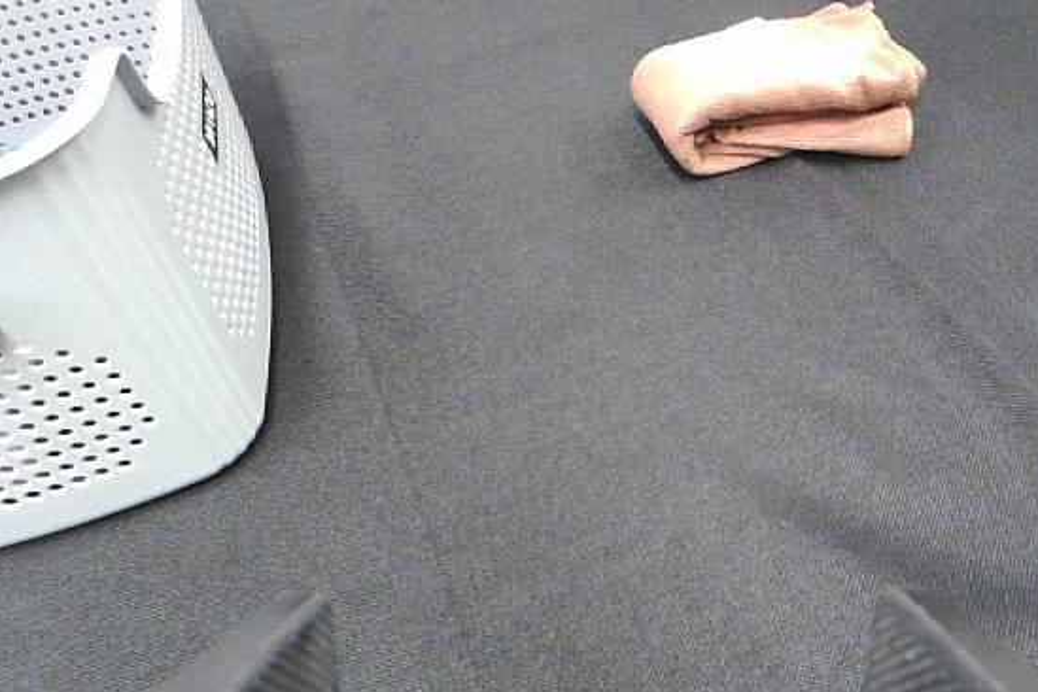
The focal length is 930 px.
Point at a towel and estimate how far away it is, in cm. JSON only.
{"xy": [761, 89], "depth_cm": 53.4}
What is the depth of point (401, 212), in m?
0.572
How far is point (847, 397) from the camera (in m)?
0.454
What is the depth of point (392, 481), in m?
0.448
